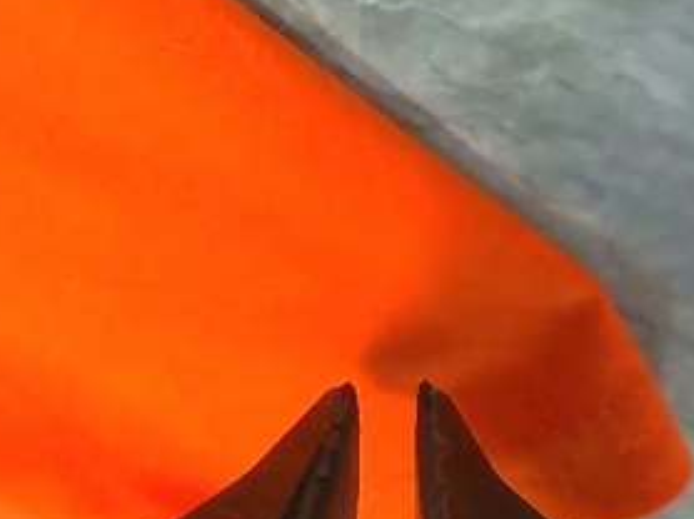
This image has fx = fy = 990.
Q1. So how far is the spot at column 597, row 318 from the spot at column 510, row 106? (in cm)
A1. 3.9cm

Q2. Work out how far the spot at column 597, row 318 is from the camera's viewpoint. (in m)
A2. 0.143m

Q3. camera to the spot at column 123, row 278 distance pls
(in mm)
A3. 152mm

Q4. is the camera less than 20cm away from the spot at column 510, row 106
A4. Yep

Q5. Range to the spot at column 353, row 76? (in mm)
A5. 121mm

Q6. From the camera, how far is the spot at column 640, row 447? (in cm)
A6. 16.2cm

